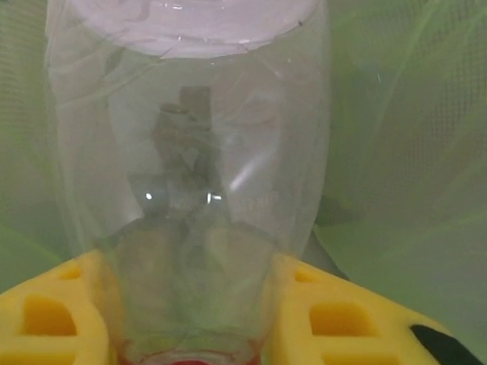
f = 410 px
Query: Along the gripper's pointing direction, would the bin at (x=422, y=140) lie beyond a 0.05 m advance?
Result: Yes
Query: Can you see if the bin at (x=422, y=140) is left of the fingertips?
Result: No
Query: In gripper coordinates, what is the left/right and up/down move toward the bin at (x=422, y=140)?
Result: Right: 0.126 m, then down: 0.034 m
